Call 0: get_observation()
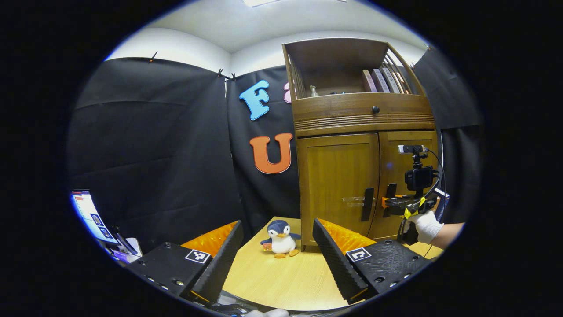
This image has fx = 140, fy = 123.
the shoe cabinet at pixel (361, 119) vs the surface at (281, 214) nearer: The shoe cabinet at pixel (361, 119).
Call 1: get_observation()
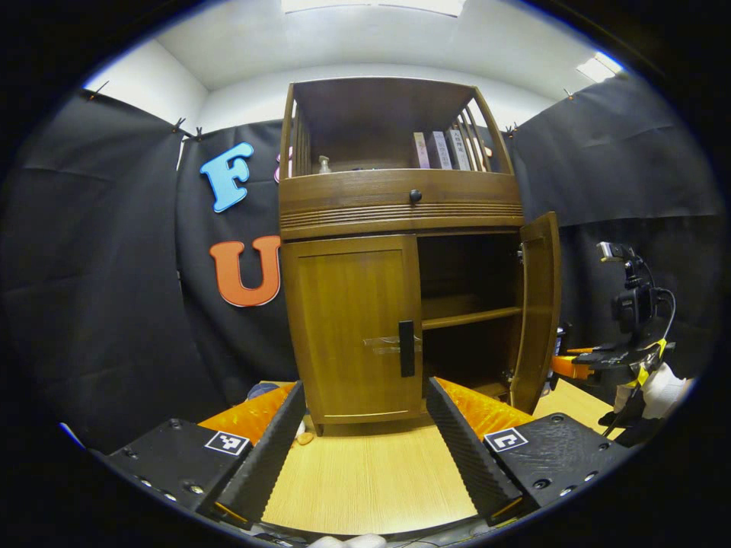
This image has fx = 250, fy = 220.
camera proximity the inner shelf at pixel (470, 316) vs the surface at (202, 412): The inner shelf at pixel (470, 316).
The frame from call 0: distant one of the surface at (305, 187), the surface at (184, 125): The surface at (184, 125).
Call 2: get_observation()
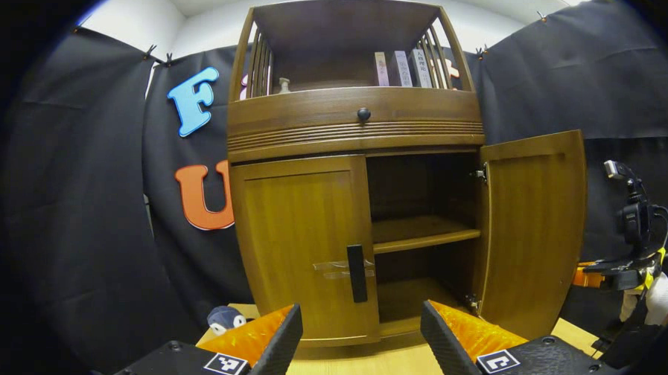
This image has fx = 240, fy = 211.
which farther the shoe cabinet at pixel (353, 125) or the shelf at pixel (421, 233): The shelf.
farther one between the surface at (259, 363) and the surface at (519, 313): The surface at (519, 313).
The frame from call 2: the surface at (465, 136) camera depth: 43.2 centimeters.
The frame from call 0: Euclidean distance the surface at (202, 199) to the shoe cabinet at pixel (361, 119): 94.0 centimeters.
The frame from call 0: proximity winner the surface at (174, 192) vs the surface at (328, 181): The surface at (328, 181).
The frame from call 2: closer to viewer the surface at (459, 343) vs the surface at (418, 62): The surface at (459, 343).
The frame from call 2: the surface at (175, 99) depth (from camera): 83.7 centimeters.
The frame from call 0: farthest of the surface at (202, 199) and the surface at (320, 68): The surface at (202, 199).
